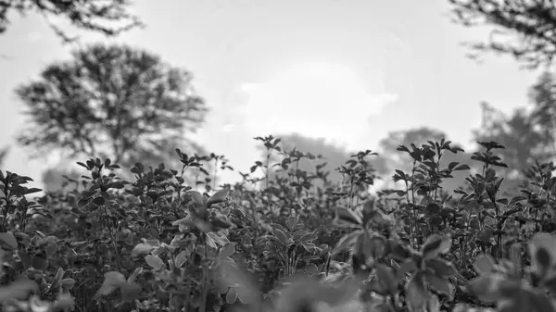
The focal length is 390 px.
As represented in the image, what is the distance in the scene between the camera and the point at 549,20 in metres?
9.80

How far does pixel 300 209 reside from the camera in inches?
148

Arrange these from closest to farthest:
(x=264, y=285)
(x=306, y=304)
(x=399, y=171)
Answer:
(x=306, y=304), (x=399, y=171), (x=264, y=285)

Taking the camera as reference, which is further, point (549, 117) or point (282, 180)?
point (549, 117)

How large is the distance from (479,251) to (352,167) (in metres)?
1.07

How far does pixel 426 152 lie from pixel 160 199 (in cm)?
150

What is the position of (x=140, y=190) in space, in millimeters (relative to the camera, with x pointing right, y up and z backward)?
(-752, -187, -2109)

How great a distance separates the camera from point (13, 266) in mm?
1195

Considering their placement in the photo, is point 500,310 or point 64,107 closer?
point 500,310

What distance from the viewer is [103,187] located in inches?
68.2

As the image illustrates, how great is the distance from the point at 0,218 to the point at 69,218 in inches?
32.5

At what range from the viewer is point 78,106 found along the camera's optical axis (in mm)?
23391

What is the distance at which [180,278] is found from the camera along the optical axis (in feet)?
3.81

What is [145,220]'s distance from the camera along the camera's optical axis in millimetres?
1966

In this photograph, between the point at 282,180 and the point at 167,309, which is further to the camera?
the point at 282,180

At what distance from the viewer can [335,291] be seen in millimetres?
533

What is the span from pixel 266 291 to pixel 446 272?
1.95 m

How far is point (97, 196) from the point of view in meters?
1.78

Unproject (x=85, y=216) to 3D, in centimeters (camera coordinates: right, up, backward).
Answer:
(-140, -44, -281)

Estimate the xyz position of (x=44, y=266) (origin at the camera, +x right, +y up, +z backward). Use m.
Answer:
(-0.79, -0.37, -1.30)

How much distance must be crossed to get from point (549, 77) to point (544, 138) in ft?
37.3

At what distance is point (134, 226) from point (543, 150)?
149ft

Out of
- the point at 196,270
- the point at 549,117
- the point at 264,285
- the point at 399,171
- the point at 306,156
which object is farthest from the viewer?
the point at 549,117
